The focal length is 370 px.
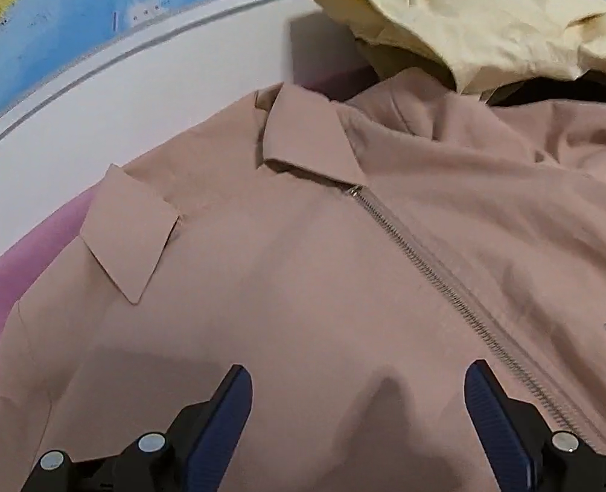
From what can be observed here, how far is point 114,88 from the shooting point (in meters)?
0.265

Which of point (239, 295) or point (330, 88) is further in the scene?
point (330, 88)

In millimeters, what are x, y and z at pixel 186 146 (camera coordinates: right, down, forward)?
(-104, -87, 306)

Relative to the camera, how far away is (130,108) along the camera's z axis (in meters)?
0.281

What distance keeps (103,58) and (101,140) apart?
72mm

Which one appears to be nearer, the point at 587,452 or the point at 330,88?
the point at 587,452

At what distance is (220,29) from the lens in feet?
0.910

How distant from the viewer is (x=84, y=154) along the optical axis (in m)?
0.280

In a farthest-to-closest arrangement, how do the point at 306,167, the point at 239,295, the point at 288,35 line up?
the point at 288,35
the point at 306,167
the point at 239,295

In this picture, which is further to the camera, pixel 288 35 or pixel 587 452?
pixel 288 35

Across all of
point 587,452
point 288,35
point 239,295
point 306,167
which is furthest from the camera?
point 288,35

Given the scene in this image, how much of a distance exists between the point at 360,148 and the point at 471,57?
0.334 feet

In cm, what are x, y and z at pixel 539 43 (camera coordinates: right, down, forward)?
(17.4, -16.3, 21.1)

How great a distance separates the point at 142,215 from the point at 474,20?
27.9 centimetres

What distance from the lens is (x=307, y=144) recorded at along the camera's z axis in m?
0.244

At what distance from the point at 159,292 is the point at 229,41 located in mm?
224

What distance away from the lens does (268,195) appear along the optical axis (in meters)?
0.234

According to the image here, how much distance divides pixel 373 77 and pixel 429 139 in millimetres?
169

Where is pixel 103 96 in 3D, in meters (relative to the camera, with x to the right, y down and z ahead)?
(-0.172, -0.127, 0.263)

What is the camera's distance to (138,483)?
0.057 meters

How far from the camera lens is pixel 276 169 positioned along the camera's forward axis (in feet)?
0.821

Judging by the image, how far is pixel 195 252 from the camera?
0.209 meters

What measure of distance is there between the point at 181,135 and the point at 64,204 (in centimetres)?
12.5
